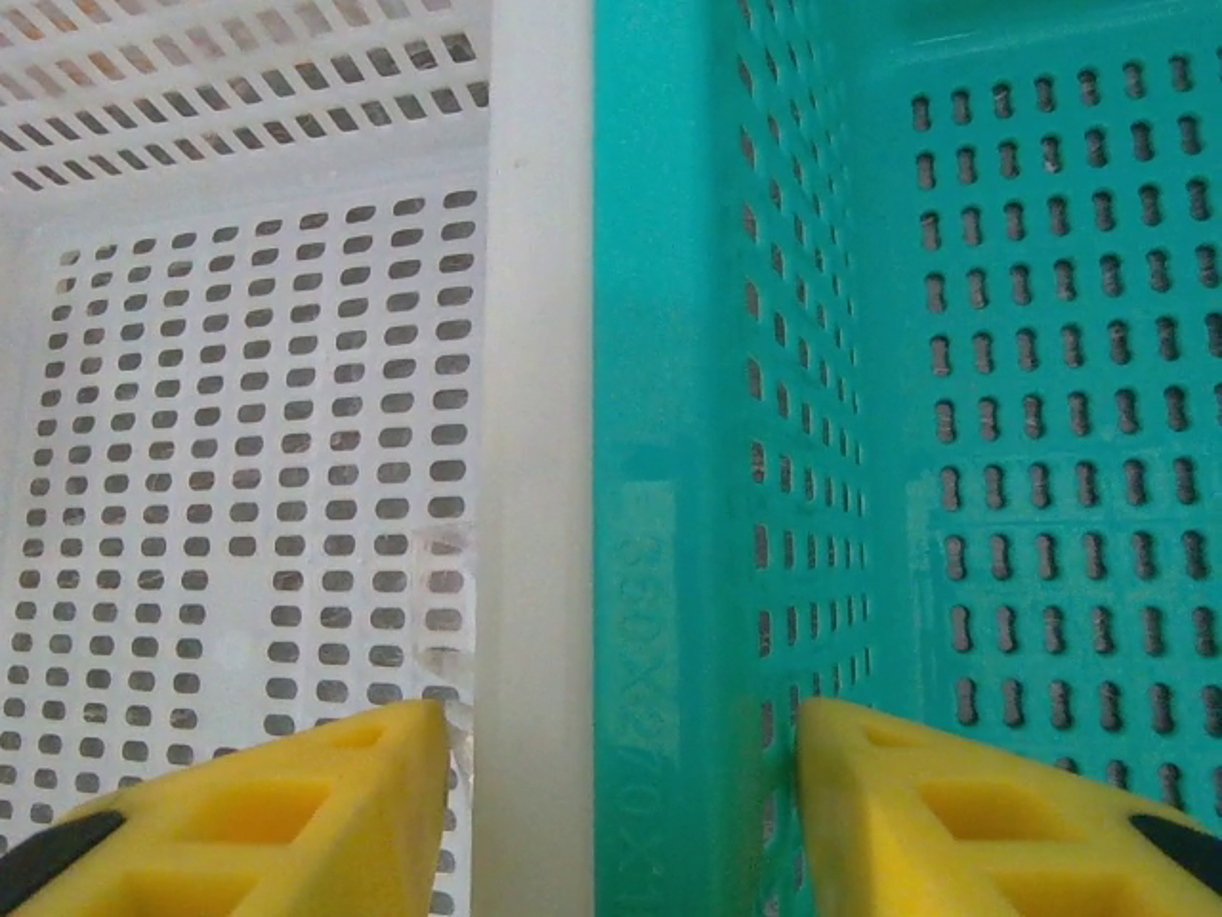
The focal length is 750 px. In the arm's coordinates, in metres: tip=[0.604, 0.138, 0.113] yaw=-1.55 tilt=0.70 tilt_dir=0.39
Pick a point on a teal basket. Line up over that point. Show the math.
Teal basket: pixel (909, 319)
Spot straight below the gripper: (621, 733)
Gap right in the picture ≈ 0.045 m
Gap up in the picture ≈ 0.076 m
Picture right, in the arm's axes = (cos(yaw), sin(yaw)) = (cos(-1.55), sin(-1.55)) = (0.021, -1.000)
Picture up, in the arm's axes = (-sin(yaw), cos(yaw)) = (1.000, 0.021)
Move = gap right × picture right + gap up × picture up = 0.045 × (0.021, -1.000) + 0.076 × (1.000, 0.021) = (0.077, -0.043) m
New position = tip + move = (0.604, 0.138) + (0.077, -0.043) = (0.681, 0.095) m
Length of the move = √(0.077² + (-0.043)²) = 0.088 m
Already lined up (within 0.02 m)? 0.088 ≥ 0.02, so no
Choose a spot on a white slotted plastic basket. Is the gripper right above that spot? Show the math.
White slotted plastic basket: pixel (243, 182)
Spot straight below the gripper: (621, 733)
Gap right in the picture ≈ -0.134 m
Gap up in the picture ≈ 0.136 m
Picture right, in the arm's axes = (cos(yaw), sin(yaw)) = (cos(-1.55), sin(-1.55)) = (0.021, -1.000)
Picture up, in the arm's axes = (-sin(yaw), cos(yaw)) = (1.000, 0.021)
Move = gap right × picture right + gap up × picture up = -0.134 × (0.021, -1.000) + 0.136 × (1.000, 0.021) = (0.133, 0.137) m
New position = tip + move = (0.604, 0.138) + (0.133, 0.137) = (0.737, 0.275) m
Length of the move = √(0.133² + 0.137²) = 0.191 m
Lined up (within 0.02 m)? 0.191 ≥ 0.02, so no
